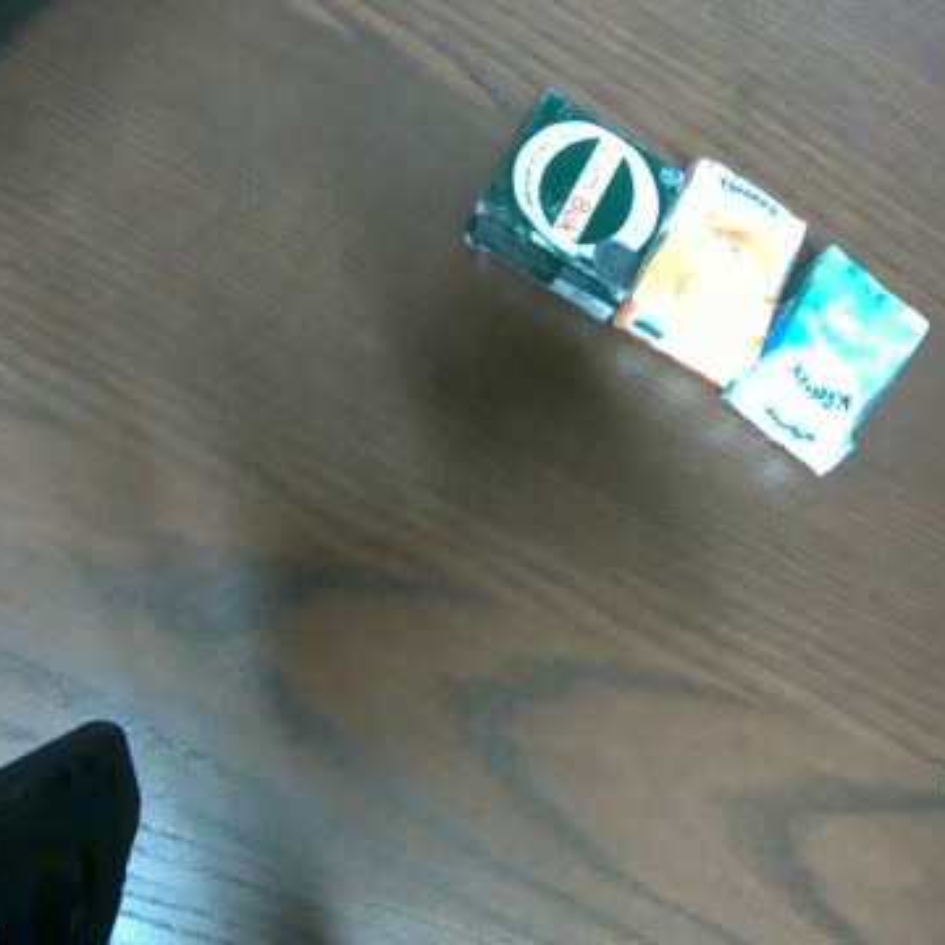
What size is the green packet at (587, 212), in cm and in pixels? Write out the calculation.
True size: about 6.0 cm
Endpoints: (504, 162), (648, 249)
Size in pixels = sqrt((648 - 504)^2 + (249 - 162)^2) = 168 px
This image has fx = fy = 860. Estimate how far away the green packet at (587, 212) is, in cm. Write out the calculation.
Depth = focal length * true size / size in pixels = 860 * 6.0 / 168 = 30.7 cm
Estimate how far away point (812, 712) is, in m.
0.31
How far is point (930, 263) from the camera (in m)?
0.38
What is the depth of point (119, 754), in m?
0.10
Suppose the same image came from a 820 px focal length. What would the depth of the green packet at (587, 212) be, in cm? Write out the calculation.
Depth = focal length * true size / size in pixels = 820 * 6.0 / 168 = 29.3 cm
